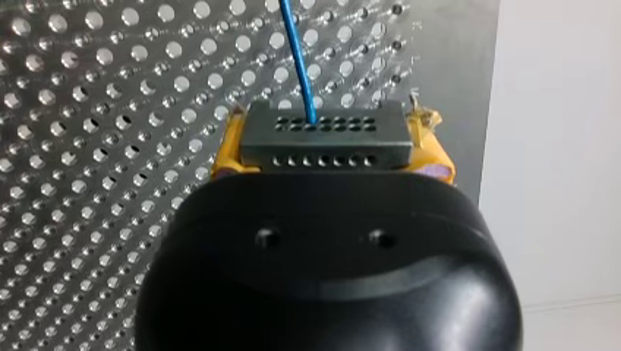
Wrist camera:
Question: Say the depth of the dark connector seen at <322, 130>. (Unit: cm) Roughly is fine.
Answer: 13 cm.

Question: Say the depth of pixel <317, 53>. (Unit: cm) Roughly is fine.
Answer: 27 cm.

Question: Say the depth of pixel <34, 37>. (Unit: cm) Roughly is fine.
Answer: 25 cm.

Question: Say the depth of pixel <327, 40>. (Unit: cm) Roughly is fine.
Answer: 26 cm.

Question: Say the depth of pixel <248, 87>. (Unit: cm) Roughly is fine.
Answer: 27 cm.

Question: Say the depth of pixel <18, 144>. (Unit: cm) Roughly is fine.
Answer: 28 cm.

